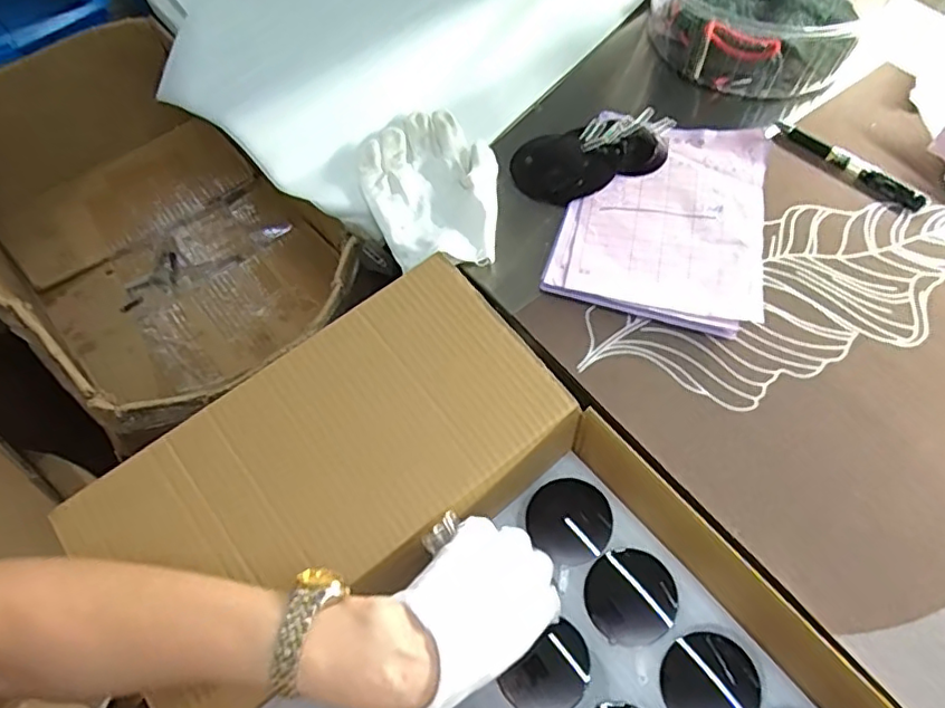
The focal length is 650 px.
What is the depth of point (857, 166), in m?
0.563
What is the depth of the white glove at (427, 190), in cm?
54.5
